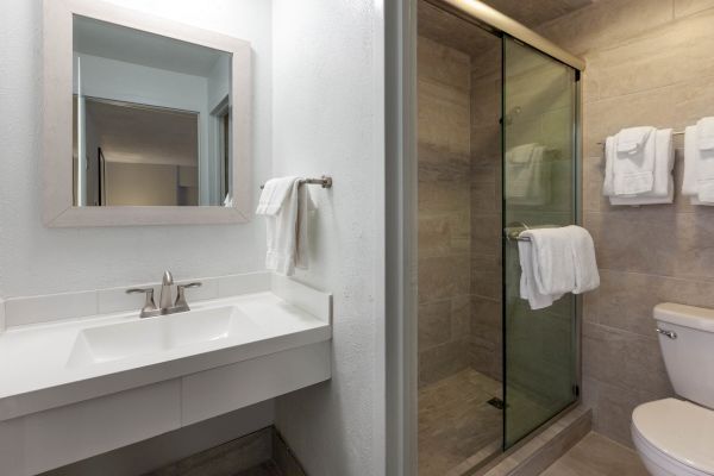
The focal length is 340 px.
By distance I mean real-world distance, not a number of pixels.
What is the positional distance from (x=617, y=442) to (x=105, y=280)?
2435mm

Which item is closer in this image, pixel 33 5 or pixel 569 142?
pixel 33 5

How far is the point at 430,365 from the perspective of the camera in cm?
209

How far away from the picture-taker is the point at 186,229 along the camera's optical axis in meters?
1.40

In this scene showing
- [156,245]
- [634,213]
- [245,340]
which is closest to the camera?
[245,340]

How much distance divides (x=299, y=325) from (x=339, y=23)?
100cm

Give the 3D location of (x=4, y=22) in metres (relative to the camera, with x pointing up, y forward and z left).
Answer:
(0.69, 1.08, 1.12)

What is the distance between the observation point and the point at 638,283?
1608mm

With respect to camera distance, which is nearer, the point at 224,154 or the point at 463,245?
the point at 224,154

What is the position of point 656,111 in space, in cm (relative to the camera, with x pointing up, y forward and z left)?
(57, 152, -134)

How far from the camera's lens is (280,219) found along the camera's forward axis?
4.05 feet

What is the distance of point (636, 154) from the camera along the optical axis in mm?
1499

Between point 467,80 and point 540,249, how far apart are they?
1255 millimetres

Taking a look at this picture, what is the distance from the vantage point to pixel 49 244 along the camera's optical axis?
3.82 feet

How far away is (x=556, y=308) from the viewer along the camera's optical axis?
68.6 inches

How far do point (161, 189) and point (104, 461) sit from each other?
3.37 ft

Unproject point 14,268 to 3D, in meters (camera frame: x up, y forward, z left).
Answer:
(-0.10, 1.12, 1.13)

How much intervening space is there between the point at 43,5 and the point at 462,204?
2074 millimetres

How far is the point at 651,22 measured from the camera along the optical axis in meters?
1.52

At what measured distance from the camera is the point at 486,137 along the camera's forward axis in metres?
2.10

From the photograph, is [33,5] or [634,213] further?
[634,213]

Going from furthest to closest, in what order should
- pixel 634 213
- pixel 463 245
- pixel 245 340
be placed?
pixel 463 245 → pixel 634 213 → pixel 245 340

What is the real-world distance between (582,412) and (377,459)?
1375mm
